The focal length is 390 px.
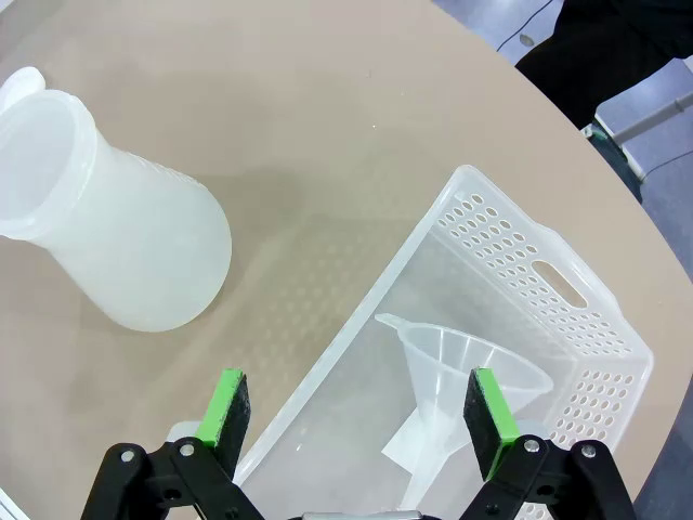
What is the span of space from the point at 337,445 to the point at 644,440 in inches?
13.12

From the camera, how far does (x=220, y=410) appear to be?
0.11 m

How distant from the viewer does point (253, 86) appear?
0.27 meters

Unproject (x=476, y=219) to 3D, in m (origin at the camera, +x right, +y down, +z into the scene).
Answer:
(0.082, -0.031, 0.241)

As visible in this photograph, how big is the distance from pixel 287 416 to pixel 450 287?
15.7 centimetres

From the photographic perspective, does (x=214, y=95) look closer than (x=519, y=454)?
No

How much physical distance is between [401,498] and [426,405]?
0.07 metres

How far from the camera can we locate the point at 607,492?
6.7 cm

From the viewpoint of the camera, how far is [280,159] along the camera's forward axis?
27.0 cm

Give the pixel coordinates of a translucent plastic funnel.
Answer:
(466, 374)

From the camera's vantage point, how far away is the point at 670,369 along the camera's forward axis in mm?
322

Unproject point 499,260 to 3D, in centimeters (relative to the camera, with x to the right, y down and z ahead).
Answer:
(10.7, -0.5, 26.3)

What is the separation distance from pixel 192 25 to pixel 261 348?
27.0cm

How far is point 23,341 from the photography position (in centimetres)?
21.8

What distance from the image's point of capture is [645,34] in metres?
0.45

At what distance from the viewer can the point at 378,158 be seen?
28.4cm

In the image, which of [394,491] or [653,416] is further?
[653,416]
